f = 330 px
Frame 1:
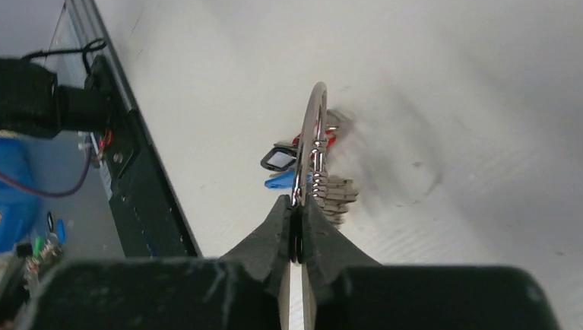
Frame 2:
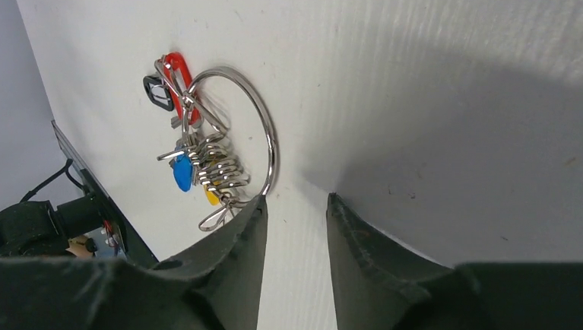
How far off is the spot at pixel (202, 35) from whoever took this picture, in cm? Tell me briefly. Roughly 18.8cm from the viewpoint.
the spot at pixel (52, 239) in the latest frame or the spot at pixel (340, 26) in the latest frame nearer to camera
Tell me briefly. It's the spot at pixel (340, 26) in the latest frame.
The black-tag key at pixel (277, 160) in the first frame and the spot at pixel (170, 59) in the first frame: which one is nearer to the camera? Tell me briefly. Closer: the black-tag key at pixel (277, 160) in the first frame
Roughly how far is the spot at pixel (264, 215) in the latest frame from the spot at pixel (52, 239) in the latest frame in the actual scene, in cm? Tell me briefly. That's roughly 54.7cm.
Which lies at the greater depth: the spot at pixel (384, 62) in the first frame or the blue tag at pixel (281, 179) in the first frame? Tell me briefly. The blue tag at pixel (281, 179) in the first frame is the more distant one.
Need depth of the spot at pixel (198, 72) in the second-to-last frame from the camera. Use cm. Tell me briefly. Depth: 35.8cm.
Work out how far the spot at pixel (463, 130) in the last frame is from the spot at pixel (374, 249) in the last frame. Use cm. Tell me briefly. Around 4.8cm, point to point.
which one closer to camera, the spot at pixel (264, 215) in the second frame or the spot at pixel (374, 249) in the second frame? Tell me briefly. The spot at pixel (374, 249) in the second frame.
